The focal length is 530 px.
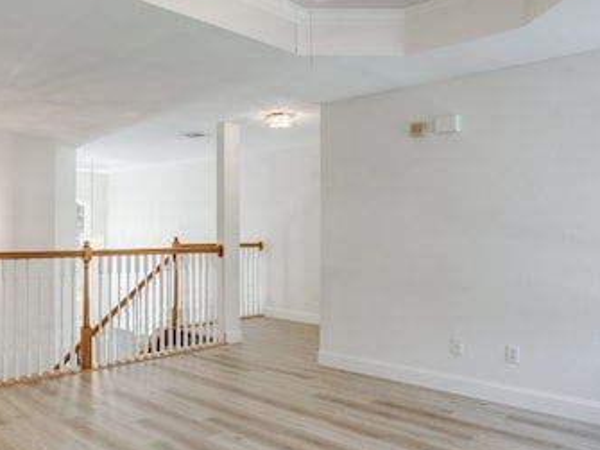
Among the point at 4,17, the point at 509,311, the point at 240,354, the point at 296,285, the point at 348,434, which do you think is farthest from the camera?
the point at 296,285

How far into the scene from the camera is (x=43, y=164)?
6.43 meters

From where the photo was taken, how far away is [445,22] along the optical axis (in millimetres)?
3579

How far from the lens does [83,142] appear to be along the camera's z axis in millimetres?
6739

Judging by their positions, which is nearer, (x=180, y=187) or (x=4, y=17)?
(x=4, y=17)

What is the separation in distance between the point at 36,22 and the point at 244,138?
4299mm

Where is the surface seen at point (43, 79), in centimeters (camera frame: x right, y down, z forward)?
(-202, -114, 387)

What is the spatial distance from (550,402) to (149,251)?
3.50 meters

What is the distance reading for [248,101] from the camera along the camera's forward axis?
4.83 m

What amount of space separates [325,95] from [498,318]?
2261 millimetres

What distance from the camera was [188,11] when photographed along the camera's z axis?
9.30ft

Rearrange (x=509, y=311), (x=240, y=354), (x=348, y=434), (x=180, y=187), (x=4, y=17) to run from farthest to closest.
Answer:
(x=180, y=187) > (x=240, y=354) > (x=509, y=311) > (x=348, y=434) > (x=4, y=17)

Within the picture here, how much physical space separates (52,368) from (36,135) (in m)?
3.15

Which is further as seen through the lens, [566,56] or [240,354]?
[240,354]

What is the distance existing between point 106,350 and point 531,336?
345 cm

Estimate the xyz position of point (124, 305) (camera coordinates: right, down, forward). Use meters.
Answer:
(-1.86, 0.85, 5.36)

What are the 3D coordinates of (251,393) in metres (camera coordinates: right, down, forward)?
(-0.39, 1.27, 4.01)

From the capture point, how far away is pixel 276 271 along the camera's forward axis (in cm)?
768

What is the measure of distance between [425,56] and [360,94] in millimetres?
1014

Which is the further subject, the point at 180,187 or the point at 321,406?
the point at 180,187

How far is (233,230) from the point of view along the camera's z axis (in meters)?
5.87

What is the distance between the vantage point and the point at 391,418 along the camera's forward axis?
363 centimetres

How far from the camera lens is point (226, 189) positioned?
5.80 meters
